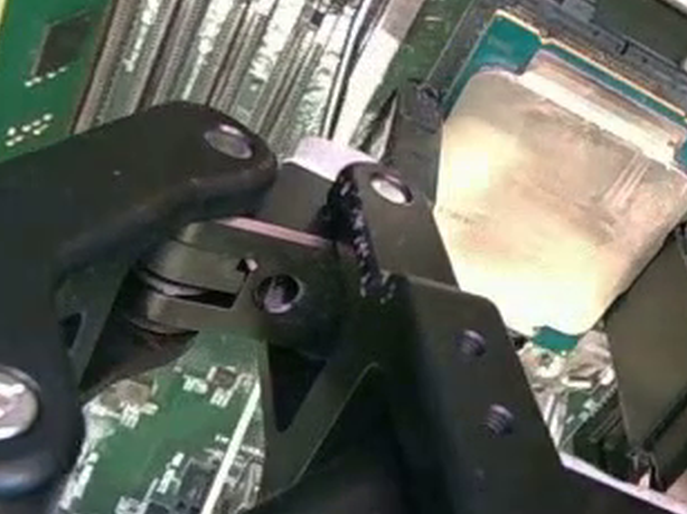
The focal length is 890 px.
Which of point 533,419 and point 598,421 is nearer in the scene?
point 533,419

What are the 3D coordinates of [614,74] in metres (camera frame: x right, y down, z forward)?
(0.043, -0.029, 0.136)

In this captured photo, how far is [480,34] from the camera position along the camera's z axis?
135 millimetres

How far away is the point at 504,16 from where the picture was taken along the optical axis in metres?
0.132

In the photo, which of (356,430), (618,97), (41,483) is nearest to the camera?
(41,483)

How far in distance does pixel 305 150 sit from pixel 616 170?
0.161 feet

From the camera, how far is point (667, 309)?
0.445ft

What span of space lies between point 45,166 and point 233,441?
13.3 cm

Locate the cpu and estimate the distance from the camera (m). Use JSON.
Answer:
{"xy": [556, 184], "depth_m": 0.139}

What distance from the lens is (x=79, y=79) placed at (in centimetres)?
15.5

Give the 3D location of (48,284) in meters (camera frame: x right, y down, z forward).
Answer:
(-0.024, 0.002, 0.077)

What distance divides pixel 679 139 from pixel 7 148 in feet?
0.346

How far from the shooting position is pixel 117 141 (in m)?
0.099

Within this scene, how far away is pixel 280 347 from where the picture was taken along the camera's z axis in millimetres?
110

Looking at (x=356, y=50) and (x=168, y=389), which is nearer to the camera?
(x=356, y=50)

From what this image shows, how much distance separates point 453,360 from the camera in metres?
0.082

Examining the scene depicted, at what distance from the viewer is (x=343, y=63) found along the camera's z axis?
0.506 feet

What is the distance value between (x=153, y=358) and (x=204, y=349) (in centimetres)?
9.7
